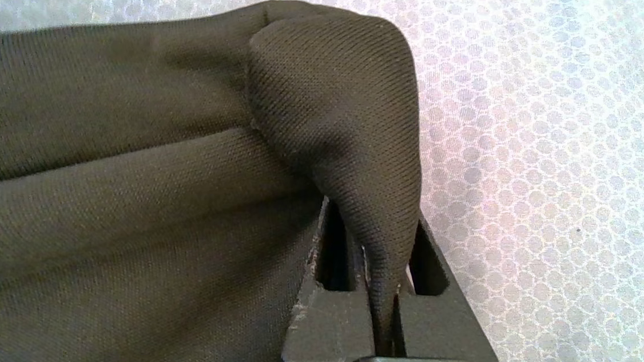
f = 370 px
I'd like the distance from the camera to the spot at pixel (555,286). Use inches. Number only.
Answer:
5.3
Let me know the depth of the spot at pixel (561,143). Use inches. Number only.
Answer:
5.8
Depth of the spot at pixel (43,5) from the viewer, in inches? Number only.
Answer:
5.8
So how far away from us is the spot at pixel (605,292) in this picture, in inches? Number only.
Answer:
5.3
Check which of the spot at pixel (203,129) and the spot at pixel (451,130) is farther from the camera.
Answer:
spot at pixel (451,130)
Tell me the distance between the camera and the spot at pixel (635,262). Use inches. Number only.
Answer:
5.5
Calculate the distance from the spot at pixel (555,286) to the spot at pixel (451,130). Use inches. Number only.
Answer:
2.8
